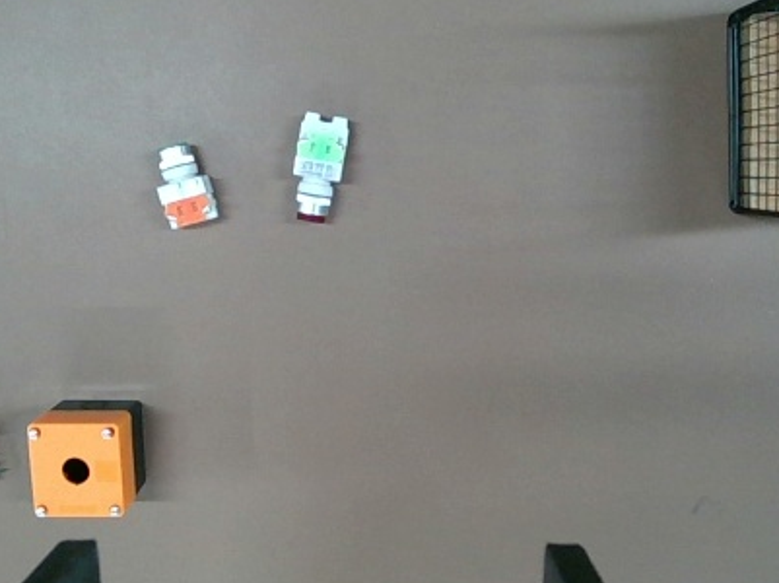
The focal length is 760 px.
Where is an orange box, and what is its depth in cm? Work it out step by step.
Pixel: (84, 444)
Edge pixels: (30, 458), (142, 458)
Size in pixels = 142 - 30 = 112 px
True size ≈ 8.6 cm
Depth = focal length * true size / size in pixels = 760 * 8.6 / 112 = 58.4 cm
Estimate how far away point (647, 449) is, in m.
0.648
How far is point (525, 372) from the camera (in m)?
0.637
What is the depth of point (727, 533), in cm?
66.2
